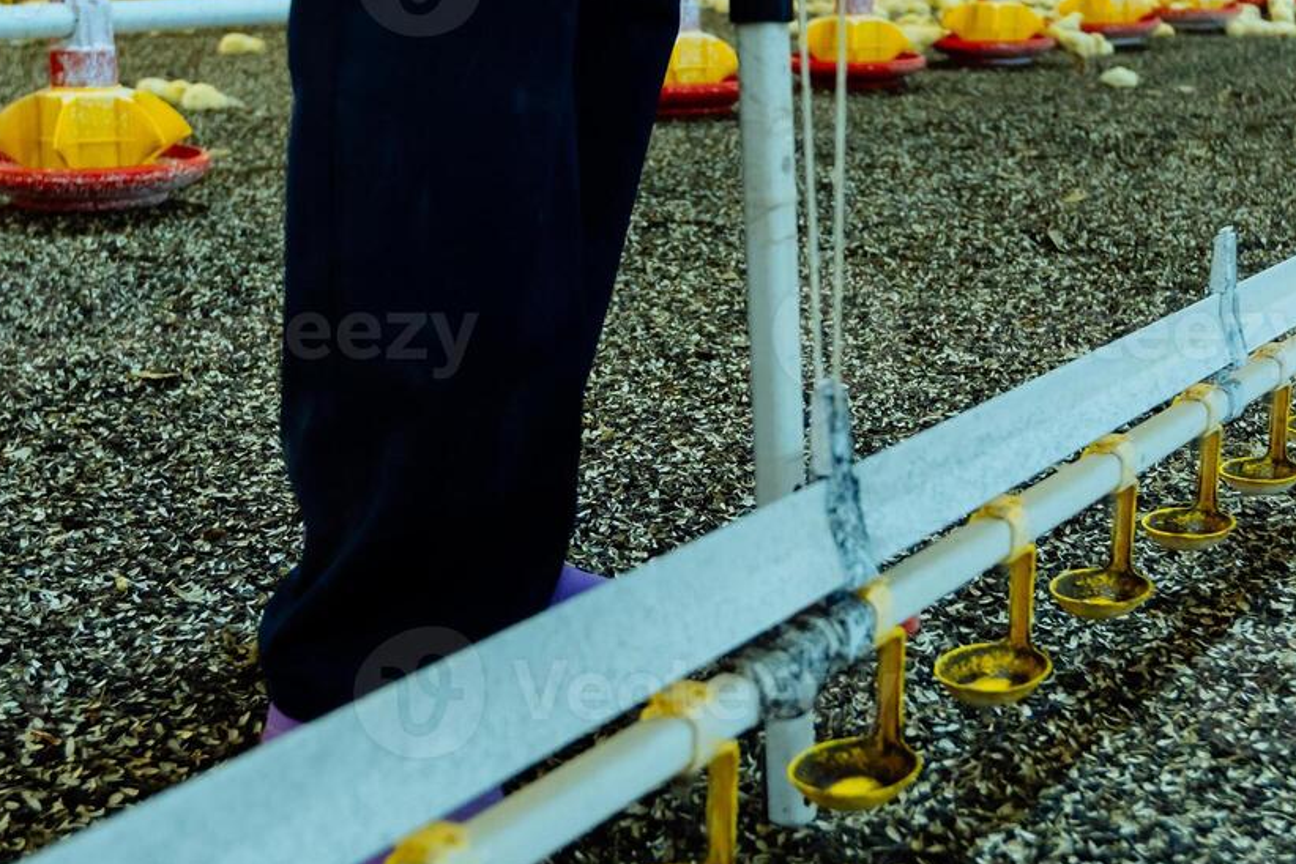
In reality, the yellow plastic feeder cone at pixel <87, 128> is 1.0 feet wide.
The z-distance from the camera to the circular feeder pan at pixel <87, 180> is 10.6 feet.
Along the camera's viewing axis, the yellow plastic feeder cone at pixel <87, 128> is 10.8 feet out.
